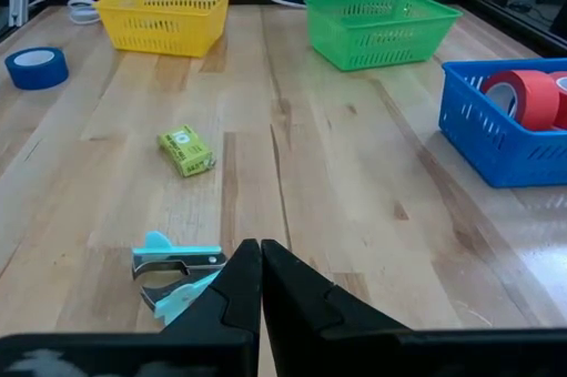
A gripper closing on the blue tape roll needs an opening of about 0.06 m.
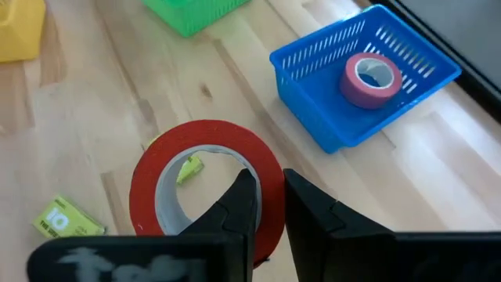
A gripper closing on the reddish tape roll at (369,63) needs an opening of about 0.06 m.
